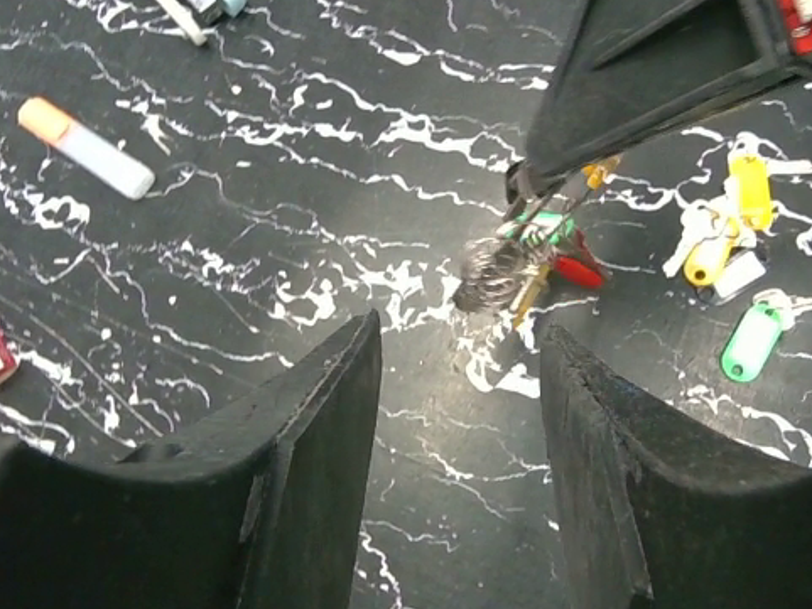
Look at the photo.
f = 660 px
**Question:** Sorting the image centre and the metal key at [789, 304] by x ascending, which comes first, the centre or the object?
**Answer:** The centre

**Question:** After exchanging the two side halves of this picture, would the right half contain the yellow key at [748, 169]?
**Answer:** No

